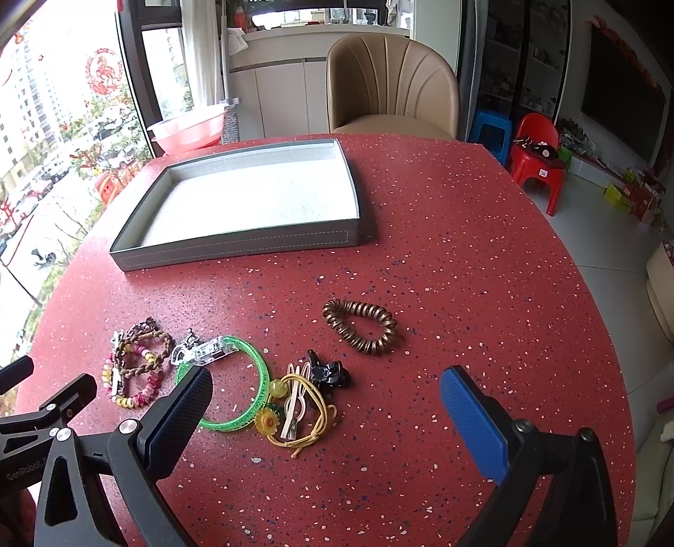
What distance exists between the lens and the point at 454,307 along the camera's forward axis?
22.6 cm

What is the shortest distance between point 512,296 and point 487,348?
7.3 centimetres

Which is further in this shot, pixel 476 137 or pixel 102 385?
pixel 476 137

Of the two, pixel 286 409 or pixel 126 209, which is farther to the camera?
pixel 126 209

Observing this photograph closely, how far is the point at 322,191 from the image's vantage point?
0.340 meters

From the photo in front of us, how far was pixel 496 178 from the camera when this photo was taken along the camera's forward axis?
0.401 meters

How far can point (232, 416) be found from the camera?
0.541 ft

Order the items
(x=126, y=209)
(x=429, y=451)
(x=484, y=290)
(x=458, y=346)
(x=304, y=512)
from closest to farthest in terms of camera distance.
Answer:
(x=304, y=512)
(x=429, y=451)
(x=458, y=346)
(x=484, y=290)
(x=126, y=209)

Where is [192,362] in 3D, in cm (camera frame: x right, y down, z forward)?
(-11.3, 6.9, 18.2)

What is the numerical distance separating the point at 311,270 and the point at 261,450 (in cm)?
16.3

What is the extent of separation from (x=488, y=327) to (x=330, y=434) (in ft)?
0.533

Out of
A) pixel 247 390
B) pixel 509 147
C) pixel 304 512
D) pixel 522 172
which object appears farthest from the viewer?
pixel 509 147

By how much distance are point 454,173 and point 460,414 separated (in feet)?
1.347

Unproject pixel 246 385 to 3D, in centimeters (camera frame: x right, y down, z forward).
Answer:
(-6.7, 8.3, 18.2)

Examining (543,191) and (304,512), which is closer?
(304,512)

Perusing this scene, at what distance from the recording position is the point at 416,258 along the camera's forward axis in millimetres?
266

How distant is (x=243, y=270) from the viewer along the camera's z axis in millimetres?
256

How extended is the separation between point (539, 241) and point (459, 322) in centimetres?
20.9

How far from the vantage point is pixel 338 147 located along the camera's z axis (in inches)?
14.57

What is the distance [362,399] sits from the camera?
0.176m

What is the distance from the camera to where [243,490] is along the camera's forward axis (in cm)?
12.9

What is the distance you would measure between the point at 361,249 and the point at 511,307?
6.47 inches

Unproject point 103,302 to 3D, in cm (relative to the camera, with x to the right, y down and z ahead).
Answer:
(-27.5, 2.9, 22.9)
